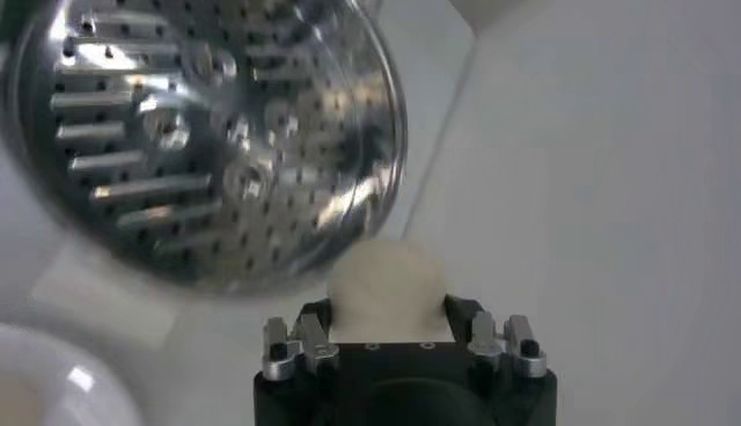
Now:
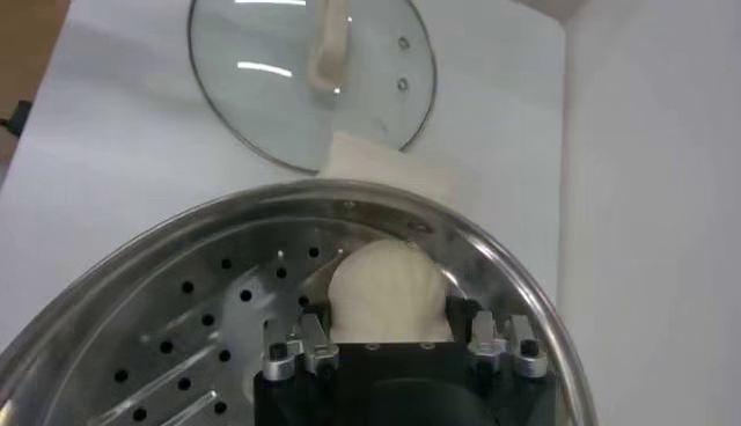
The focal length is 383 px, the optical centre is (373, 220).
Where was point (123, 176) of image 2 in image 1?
out of view
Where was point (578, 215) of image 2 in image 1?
[444, 150]
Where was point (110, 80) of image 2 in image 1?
out of view
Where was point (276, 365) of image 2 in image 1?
on the gripper
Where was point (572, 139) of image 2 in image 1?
[456, 104]
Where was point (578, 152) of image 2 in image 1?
[457, 112]
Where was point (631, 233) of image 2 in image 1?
[472, 159]
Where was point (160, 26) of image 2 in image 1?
out of view
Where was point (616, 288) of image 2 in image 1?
[452, 193]
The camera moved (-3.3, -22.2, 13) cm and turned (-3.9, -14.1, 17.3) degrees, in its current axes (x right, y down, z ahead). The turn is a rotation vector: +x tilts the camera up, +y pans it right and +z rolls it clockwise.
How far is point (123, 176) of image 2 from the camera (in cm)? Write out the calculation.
Match in image 1: out of view, so can't triangulate
Estimated depth ≈ 35.2 cm
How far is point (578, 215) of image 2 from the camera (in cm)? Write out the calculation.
Match in image 1: (444, 150)
Lens distortion: small
With the camera's turn undone = (444, 150) rotated by (3.9, 14.1, -17.3) degrees = (518, 82)
Disparity in y = 82 - 215 = -133 px
Pixels from centre = 82 - 220 = -138 px
Depth = (focal length · move down - pixels from centre · move ahead) / disparity = (383 · (-22.2) - (-138) · 13) / (-133) = (-8502.6 - (-1794)) / (-133) = -6708.6 / (-133) = 50.4 cm
